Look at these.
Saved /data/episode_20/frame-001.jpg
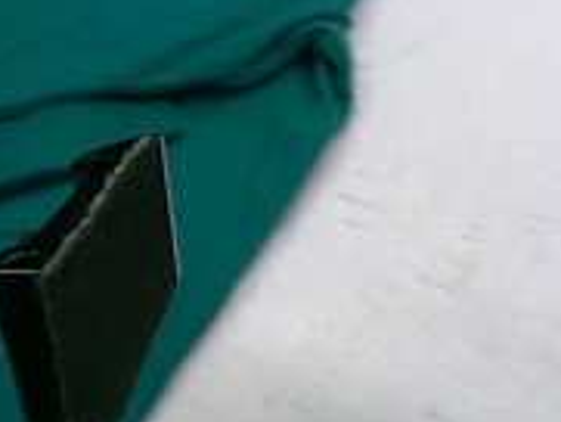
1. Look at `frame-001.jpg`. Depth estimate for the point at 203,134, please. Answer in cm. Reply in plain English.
22.8 cm or so.
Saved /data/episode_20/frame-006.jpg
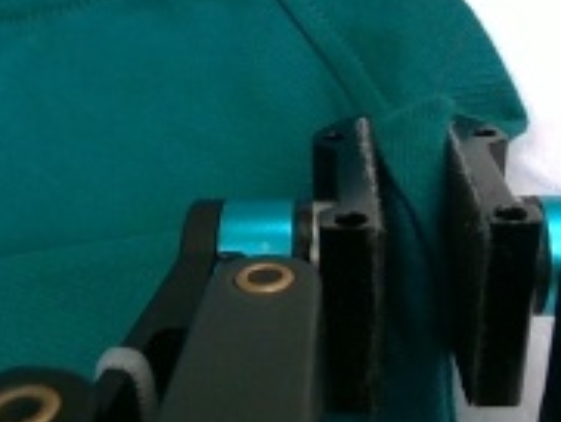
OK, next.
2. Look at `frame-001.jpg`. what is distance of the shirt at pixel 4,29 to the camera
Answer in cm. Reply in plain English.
Looks like 29.4 cm.
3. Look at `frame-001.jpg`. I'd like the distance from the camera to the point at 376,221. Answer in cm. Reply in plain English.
Roughly 19.5 cm from the viewpoint.
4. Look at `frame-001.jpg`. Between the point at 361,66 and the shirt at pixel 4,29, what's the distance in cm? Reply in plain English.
About 15.2 cm.
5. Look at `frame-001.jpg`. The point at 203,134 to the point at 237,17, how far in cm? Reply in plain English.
Around 7.3 cm, point to point.
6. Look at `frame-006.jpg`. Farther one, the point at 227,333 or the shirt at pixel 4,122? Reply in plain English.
The shirt at pixel 4,122 is the farther one.
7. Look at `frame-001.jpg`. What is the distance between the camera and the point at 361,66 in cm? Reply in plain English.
About 25.3 cm from the camera.
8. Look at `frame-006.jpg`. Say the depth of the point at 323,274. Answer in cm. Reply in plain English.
It's about 8.2 cm away.
